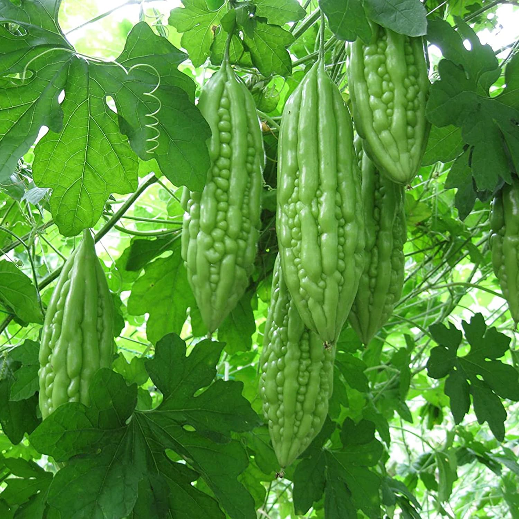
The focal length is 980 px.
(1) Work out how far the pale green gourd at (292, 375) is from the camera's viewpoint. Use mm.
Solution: 899
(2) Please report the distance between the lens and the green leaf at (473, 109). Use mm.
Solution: 866
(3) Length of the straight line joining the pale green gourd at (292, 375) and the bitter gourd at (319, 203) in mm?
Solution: 186
